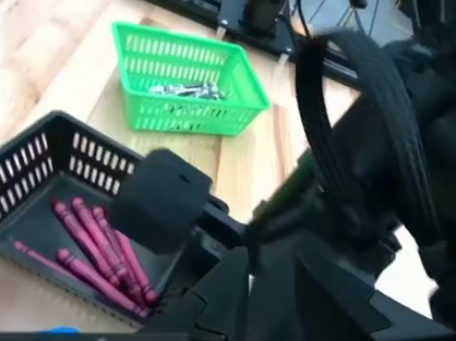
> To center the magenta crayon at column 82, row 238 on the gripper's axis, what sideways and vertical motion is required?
13.3 cm to the left, then 6.6 cm down
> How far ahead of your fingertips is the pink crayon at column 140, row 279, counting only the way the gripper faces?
13.1 cm
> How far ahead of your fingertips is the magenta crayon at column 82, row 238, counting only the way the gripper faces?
14.4 cm
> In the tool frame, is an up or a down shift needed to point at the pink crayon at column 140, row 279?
down
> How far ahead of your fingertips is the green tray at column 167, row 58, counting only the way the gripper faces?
35.0 cm
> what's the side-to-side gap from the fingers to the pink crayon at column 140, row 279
8.8 cm to the left
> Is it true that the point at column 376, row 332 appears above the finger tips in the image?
no
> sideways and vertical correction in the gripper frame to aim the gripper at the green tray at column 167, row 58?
10.0 cm to the left, then 6.6 cm up
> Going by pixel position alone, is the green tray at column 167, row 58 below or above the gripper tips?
above
